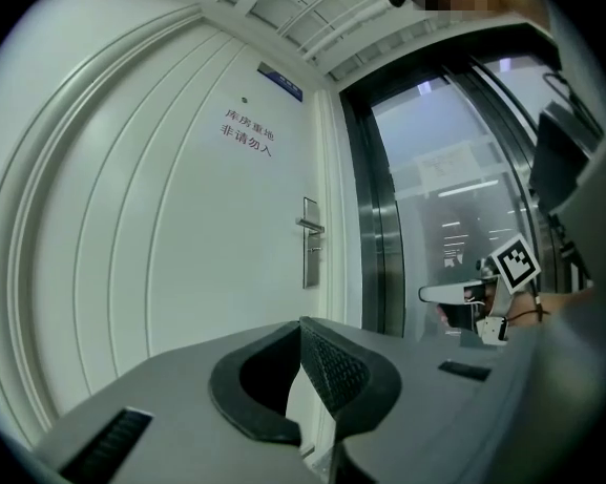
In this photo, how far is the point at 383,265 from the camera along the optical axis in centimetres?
81.7

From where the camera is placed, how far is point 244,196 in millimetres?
418

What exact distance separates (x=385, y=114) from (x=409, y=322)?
1.41 m

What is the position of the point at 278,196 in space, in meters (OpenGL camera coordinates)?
(-0.079, 0.150, -0.506)

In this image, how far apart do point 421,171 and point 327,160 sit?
0.57 meters

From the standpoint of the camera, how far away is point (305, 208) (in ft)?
1.93

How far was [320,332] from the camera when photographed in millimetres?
85

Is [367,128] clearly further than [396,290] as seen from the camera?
Yes

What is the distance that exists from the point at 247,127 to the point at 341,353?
0.62 m

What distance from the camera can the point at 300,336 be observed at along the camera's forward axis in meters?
0.10

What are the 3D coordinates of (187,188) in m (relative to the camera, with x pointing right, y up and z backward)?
(-0.271, 0.128, -0.310)

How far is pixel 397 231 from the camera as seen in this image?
81.0cm

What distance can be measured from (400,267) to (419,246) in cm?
14.9

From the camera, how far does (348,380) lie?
6.1cm

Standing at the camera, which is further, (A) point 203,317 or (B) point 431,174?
(B) point 431,174

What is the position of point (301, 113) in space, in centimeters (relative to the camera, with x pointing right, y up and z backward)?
(-0.1, 66.4, -68.8)

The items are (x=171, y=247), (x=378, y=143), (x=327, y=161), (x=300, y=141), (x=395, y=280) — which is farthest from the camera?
(x=378, y=143)

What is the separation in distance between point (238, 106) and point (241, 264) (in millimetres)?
542

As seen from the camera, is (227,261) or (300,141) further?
(300,141)

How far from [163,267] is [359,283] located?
768 mm

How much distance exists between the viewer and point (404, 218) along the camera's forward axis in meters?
0.80

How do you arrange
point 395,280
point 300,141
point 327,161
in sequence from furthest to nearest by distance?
point 395,280, point 327,161, point 300,141

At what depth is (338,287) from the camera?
23.23 inches
